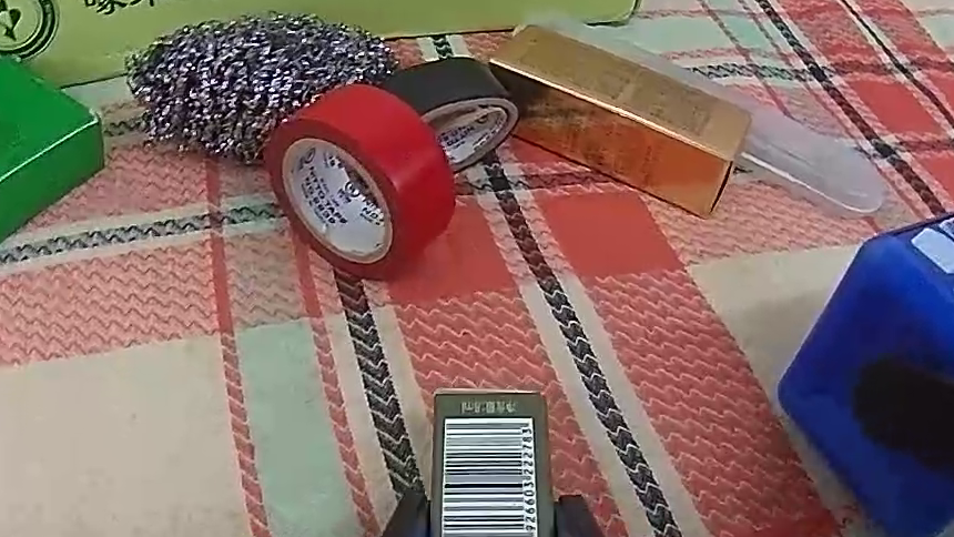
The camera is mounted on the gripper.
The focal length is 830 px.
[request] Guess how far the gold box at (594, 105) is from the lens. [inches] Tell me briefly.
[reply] Along the camera's viewing axis, the gold box at (594, 105) is 9.4 inches out.
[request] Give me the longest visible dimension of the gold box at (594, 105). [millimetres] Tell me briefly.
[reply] Measured end to end, the gold box at (594, 105) is approximately 79 millimetres.
